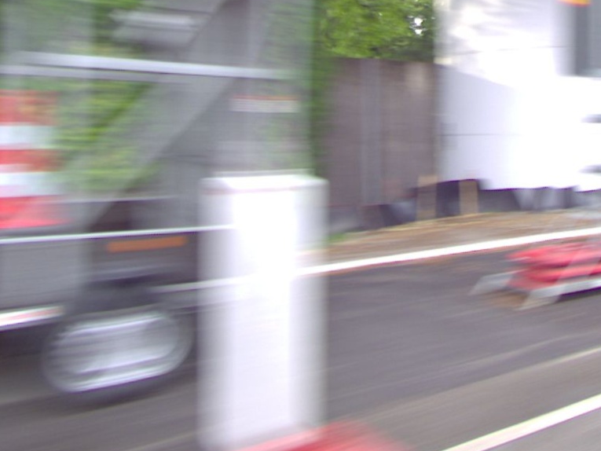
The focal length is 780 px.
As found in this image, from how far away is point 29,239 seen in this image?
598cm

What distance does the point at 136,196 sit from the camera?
20.7ft

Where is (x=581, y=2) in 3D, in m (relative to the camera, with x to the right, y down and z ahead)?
(2.68, -2.04, 6.98)

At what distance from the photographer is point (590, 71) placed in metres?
6.95

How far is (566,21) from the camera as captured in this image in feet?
23.6

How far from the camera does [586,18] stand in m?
6.93

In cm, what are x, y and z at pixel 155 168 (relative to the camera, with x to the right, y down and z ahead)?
(-113, -46, 656)

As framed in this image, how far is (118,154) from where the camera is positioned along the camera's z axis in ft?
14.8

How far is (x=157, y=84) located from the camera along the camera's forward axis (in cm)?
648

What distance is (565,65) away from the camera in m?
7.25

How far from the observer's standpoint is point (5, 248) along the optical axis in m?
5.90
